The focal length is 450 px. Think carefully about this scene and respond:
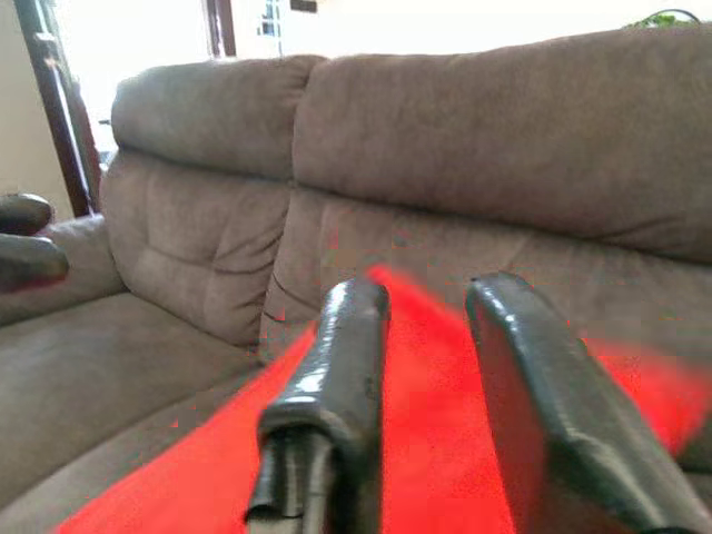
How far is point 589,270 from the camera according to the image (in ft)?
1.516

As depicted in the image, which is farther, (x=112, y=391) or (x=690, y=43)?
(x=112, y=391)

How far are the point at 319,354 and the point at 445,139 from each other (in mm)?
498

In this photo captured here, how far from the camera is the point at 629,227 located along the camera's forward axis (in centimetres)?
43.3

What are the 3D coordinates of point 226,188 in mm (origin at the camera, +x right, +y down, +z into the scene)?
(-245, -141, 855)

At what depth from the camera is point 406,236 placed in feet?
1.962

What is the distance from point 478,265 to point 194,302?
57.6 cm

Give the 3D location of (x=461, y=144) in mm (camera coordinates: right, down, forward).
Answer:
(121, -136, 514)

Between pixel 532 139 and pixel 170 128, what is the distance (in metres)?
0.724

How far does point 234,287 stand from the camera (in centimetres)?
83.2

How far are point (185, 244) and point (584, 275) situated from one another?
72.0 cm

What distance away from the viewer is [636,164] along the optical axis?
16.23 inches

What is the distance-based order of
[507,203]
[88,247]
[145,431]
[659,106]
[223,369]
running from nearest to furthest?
[659,106] → [507,203] → [145,431] → [223,369] → [88,247]

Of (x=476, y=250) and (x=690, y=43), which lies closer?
(x=690, y=43)

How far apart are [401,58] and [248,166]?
13.84 inches

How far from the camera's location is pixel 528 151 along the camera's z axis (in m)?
0.468

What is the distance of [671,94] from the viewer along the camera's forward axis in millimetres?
396

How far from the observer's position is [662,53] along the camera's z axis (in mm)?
407

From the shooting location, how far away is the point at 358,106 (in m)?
0.613

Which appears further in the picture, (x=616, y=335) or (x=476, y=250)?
(x=476, y=250)

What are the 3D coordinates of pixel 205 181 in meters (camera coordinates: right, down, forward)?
(-0.297, -0.160, 0.890)

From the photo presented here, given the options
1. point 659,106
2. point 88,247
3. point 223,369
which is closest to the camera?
point 659,106

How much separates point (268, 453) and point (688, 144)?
46.5cm
